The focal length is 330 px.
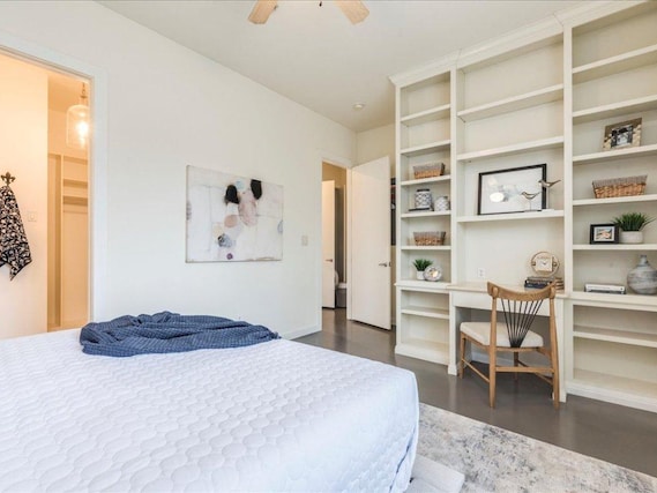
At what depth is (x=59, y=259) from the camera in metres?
4.16

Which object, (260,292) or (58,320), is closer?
(260,292)

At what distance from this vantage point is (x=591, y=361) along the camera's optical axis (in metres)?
2.73

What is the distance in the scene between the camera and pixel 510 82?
3073 millimetres

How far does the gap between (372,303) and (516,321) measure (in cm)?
193

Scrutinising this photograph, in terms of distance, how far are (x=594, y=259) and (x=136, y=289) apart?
3.64 meters

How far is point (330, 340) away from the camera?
381cm

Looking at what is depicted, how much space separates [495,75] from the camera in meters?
3.15

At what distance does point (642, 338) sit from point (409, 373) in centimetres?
217

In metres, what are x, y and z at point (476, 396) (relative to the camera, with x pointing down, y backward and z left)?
(1.11, -2.46, -1.08)

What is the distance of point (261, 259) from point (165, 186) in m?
1.20

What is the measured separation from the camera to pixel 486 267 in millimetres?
3211

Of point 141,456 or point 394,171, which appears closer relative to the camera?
point 141,456

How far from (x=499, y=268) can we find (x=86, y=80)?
3.72 metres

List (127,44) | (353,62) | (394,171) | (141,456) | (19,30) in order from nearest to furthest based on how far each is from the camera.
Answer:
(141,456)
(19,30)
(127,44)
(353,62)
(394,171)

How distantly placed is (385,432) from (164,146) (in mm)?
2638

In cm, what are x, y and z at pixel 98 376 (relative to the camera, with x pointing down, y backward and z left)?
(45, -109, 79)

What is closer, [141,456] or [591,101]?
[141,456]

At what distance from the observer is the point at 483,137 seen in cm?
323

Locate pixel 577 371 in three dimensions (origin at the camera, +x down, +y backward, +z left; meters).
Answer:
(0.99, -2.69, -1.98)

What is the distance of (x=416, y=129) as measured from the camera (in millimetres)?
3700

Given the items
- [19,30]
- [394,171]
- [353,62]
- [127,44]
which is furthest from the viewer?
[394,171]

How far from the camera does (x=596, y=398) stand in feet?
8.06
